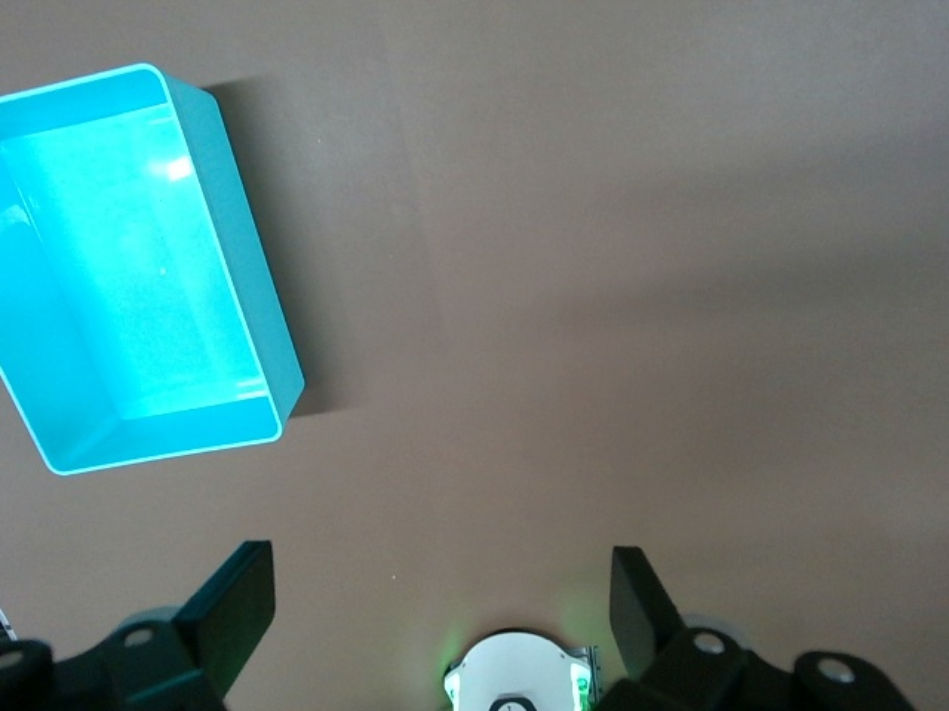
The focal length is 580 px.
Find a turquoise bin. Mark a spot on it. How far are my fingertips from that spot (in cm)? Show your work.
Where the fingertips would meet: at (443, 578), depth ≈ 16.4 cm
Turquoise bin: at (146, 347), depth ≈ 61.2 cm
Forward = object depth - fingertip depth = 61.2 - 16.4 = 44.8 cm
Right of the fingertips ≈ -34.7 cm
Down from the fingertips ≈ -7.8 cm
Total distance = sqrt(forward^2 + right^2 + down^2) = sqrt(44.8^2 + (-34.7)^2 + (-7.8)^2) = 57.2 cm
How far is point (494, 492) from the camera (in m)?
0.656
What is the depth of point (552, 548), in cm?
67.9
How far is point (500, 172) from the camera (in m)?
0.540
